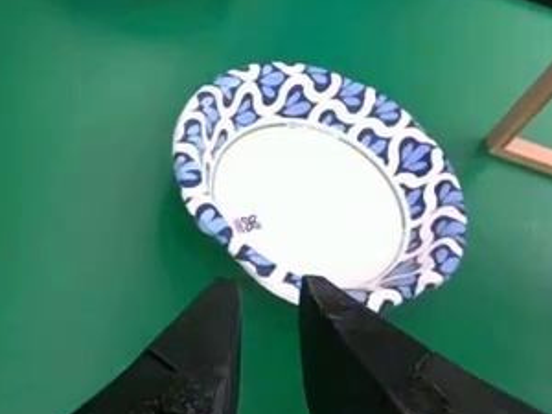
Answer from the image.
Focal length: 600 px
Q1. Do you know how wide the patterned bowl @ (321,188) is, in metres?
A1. 0.177 metres.

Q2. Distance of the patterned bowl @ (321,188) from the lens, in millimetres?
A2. 397 millimetres.

